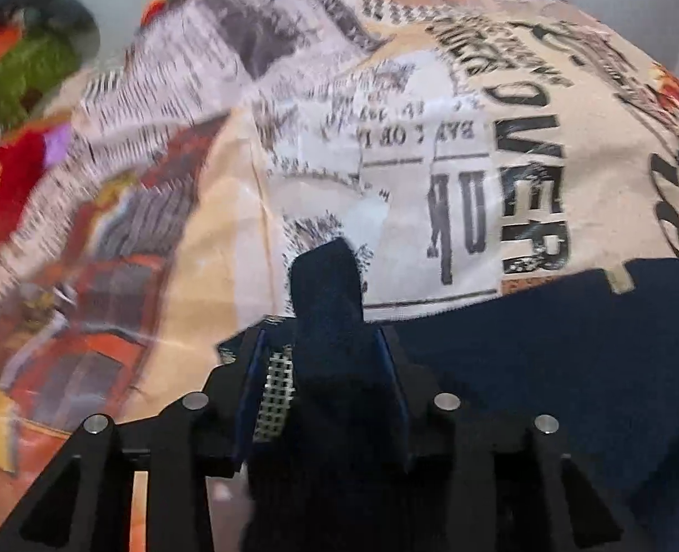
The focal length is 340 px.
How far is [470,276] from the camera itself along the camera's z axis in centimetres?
16.7

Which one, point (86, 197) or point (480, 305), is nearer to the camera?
point (480, 305)

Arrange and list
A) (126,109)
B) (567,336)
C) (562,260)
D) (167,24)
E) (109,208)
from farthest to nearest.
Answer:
(167,24)
(126,109)
(109,208)
(562,260)
(567,336)

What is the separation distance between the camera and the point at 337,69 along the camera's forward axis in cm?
26.8

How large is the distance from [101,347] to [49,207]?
5.62 inches

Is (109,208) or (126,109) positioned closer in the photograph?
(109,208)

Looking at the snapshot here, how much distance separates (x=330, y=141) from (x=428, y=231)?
0.233 feet

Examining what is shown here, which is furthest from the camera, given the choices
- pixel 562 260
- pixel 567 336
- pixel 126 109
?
pixel 126 109

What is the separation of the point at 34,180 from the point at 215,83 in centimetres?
23.8

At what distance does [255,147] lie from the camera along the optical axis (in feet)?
0.610

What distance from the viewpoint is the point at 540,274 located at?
157 millimetres

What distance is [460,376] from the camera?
140 mm

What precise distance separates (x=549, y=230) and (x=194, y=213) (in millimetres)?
197

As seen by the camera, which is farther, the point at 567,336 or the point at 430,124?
the point at 430,124

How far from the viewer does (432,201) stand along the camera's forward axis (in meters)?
0.171

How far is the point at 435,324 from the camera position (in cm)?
16.1

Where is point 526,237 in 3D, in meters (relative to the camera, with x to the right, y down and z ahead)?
(0.099, -0.018, 0.161)

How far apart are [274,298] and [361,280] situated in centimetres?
4.7

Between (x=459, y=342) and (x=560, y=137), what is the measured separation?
0.126 metres

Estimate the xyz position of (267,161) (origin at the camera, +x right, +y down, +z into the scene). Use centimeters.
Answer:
(-4.1, -6.6, 18.5)

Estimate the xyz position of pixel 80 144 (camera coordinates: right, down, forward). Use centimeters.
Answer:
(-22.3, -11.0, 21.5)

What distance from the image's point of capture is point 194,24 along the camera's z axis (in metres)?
0.275

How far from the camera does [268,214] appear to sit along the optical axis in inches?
7.36
